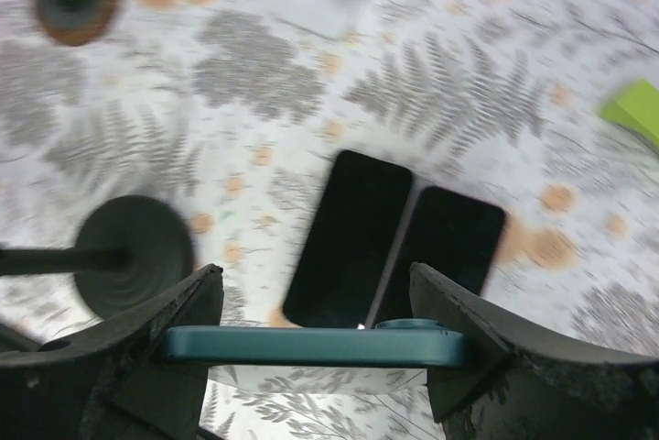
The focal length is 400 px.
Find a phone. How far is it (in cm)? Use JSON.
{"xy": [342, 260], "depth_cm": 31.2}
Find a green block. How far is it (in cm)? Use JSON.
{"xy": [642, 110], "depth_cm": 27.4}
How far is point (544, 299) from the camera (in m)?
0.296
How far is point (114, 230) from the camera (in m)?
0.333
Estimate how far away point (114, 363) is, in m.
0.071
